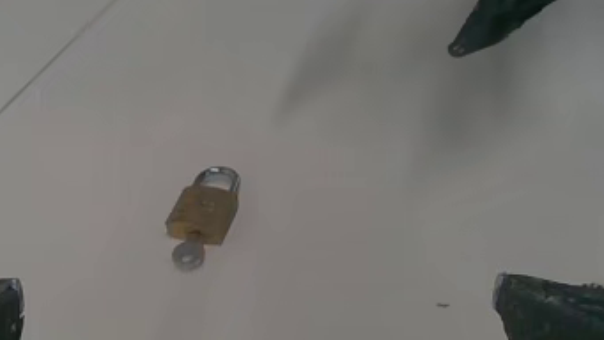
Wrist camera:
how far apart the padlock and the small silver key
Options: 2.2 cm | 3.5 cm
2.2 cm
narrower than 5 cm, the padlock?
Options: No | Yes
Yes
